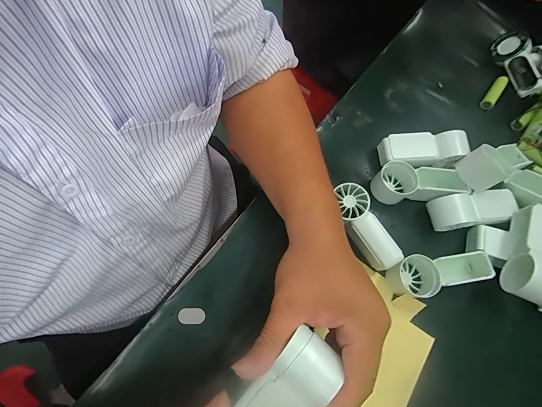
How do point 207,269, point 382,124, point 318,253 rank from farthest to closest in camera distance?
1. point 382,124
2. point 207,269
3. point 318,253

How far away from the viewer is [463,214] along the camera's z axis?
0.324 meters

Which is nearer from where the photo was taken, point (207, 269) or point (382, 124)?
point (207, 269)

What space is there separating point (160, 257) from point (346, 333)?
0.199m

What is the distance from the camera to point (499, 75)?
437 millimetres

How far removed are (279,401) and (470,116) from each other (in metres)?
0.411

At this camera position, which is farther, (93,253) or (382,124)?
(382,124)

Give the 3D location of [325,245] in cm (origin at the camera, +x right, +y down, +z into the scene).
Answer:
(3.9, 3.1, 23.4)

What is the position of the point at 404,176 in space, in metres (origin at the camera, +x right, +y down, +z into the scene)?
(0.148, -0.030, 0.359)

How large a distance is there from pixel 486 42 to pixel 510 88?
7.7 centimetres

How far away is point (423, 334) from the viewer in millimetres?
317

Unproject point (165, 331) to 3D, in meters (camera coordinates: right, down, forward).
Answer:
(-0.104, 0.124, 0.287)

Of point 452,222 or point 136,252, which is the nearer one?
point 136,252

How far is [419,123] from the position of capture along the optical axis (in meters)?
0.400

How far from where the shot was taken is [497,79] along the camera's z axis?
0.430 meters

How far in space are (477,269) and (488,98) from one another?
0.224 metres

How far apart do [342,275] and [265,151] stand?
131 millimetres

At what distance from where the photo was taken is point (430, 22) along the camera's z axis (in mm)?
474

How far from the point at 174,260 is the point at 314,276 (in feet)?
0.584

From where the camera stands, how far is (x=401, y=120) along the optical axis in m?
0.404

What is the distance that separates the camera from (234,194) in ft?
1.604

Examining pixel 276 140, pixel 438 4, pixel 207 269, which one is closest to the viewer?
pixel 276 140

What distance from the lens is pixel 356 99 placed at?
40.5 centimetres
